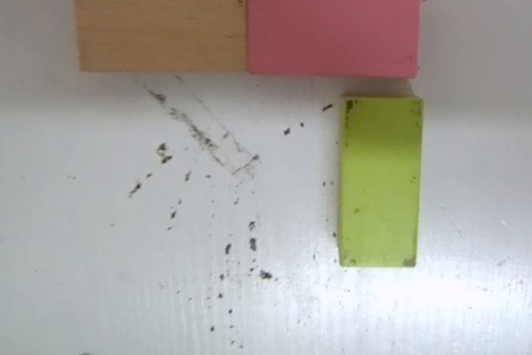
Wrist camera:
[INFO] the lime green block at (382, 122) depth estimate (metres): 0.157
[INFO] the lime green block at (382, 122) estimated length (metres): 0.059
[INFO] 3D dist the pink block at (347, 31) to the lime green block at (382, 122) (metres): 0.032
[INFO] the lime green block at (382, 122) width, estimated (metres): 0.029
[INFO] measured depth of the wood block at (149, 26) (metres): 0.151
